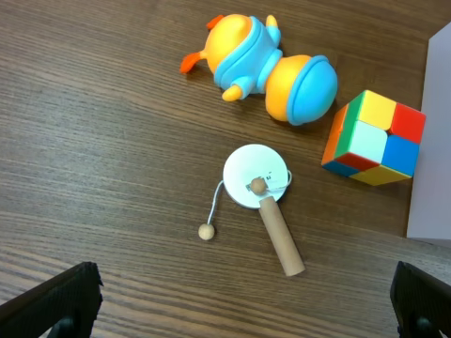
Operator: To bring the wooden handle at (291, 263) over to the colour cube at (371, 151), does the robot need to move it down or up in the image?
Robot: up
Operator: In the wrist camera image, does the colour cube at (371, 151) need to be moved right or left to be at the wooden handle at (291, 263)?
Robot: left
